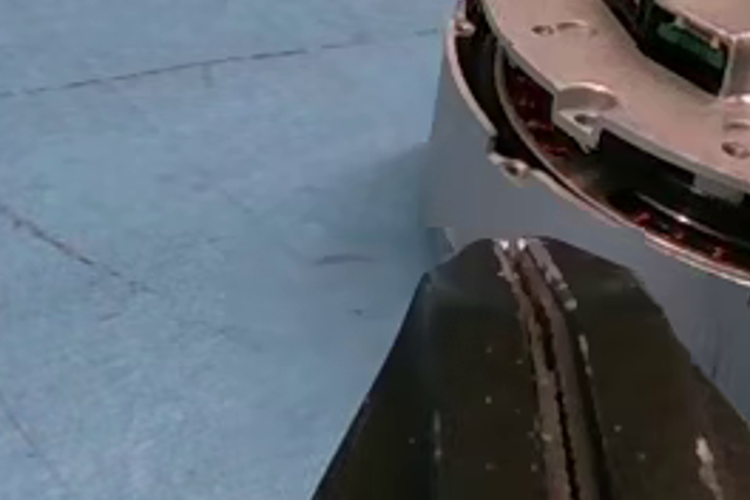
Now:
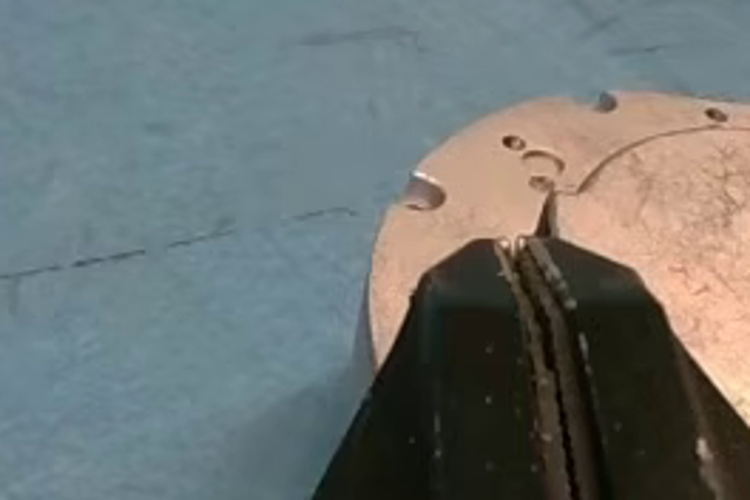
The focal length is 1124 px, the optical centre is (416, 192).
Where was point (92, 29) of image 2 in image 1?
out of view
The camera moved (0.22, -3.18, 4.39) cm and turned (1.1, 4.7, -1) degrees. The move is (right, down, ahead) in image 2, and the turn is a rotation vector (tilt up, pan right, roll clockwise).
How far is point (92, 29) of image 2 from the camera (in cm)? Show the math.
Match in image 1: out of view, so can't triangulate
Depth ≈ 21.3 cm
